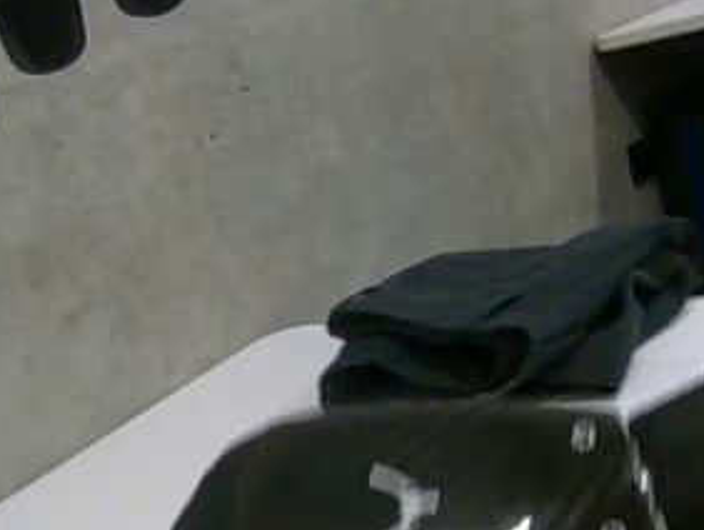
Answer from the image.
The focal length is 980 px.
Question: Work out how far point x=428, y=71 is from the camera's viewpoint. No need to be exact.
Answer: roughly 52 inches

Question: Work out how far point x=215, y=221 is from the camera's viewpoint. No need to be exact.
Answer: roughly 39 inches

Question: Work out how far point x=310, y=233 is from the camera's viewpoint. No need to be exact.
Answer: roughly 43 inches

